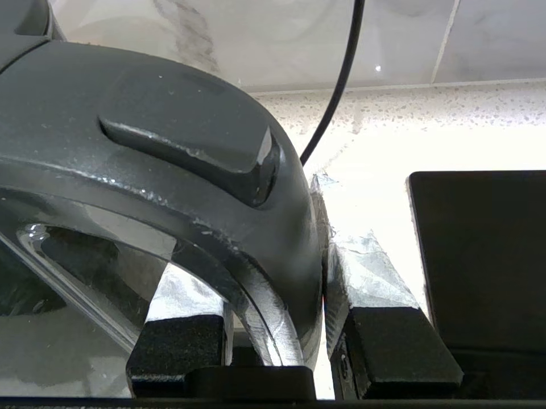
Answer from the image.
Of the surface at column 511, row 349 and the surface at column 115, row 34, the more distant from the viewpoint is the surface at column 115, row 34.
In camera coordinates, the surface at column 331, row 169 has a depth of 37 centimeters.
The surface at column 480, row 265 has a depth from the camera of 30 centimeters.
